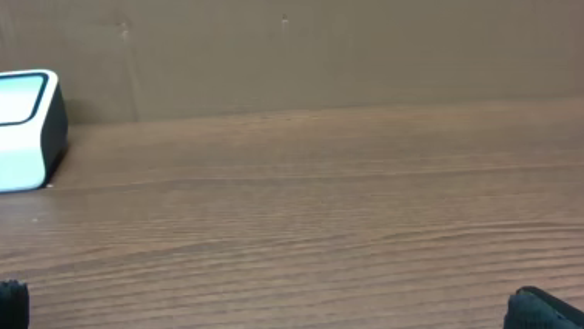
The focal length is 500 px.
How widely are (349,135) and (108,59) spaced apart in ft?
1.002

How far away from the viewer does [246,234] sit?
41.6 centimetres

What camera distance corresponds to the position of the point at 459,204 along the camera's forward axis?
0.442 meters

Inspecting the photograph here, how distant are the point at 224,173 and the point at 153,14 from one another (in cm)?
21.8

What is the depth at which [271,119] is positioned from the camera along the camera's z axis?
61.4 cm

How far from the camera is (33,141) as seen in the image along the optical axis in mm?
470

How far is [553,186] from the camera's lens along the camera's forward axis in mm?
461

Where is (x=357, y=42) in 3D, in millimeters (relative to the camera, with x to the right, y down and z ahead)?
(79, -148, 601)

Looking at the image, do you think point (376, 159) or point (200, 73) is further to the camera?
point (200, 73)

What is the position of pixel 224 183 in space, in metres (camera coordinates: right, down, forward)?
(-0.066, 0.017, 0.490)

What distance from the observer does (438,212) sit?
0.432 metres

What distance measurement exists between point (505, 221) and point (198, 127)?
0.355 m

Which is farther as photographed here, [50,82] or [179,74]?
[179,74]

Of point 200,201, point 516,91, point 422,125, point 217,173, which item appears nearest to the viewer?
point 200,201

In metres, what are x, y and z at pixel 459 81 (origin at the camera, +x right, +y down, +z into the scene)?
(0.210, -0.106, 0.634)

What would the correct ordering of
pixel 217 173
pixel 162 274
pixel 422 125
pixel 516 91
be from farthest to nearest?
1. pixel 516 91
2. pixel 422 125
3. pixel 217 173
4. pixel 162 274

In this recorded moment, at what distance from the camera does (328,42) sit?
59.9cm

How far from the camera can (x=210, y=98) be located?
628 mm

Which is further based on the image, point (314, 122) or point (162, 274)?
point (314, 122)

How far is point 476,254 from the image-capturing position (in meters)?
0.385

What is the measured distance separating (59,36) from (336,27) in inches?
13.07

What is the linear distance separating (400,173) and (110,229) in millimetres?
272

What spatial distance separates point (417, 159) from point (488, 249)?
144 millimetres
